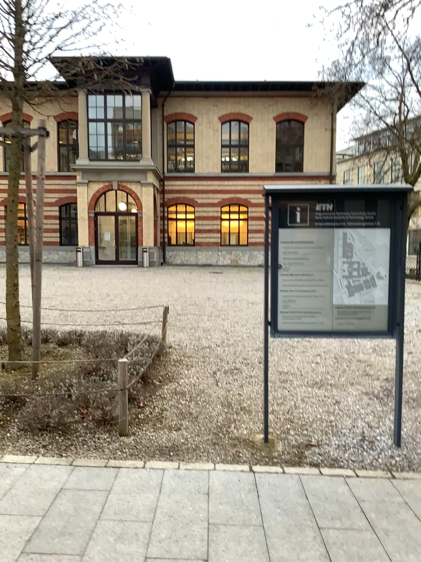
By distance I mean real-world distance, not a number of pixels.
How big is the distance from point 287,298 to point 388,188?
1106 millimetres

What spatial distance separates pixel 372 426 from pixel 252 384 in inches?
51.8

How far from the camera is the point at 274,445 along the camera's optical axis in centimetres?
357

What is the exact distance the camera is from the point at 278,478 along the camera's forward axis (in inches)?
121

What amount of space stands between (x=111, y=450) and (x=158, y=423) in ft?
1.94

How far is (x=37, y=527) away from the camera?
7.91 feet

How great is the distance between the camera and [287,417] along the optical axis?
162 inches

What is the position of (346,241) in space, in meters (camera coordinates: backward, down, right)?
(-3.57, -0.26, 1.05)

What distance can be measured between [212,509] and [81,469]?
0.96 metres

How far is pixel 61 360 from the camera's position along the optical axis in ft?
15.9

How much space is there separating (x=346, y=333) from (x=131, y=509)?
1962 mm

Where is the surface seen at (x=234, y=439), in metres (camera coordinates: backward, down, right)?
(-3.65, 1.29, 0.20)

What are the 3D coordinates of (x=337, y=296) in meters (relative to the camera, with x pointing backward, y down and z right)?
(-3.60, 0.17, 0.99)

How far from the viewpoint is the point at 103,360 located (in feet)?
16.3

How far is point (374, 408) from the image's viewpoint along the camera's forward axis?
4.26m

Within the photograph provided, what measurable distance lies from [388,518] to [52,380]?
3039mm

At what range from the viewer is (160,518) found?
2.53 m

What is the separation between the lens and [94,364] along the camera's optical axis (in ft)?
15.8
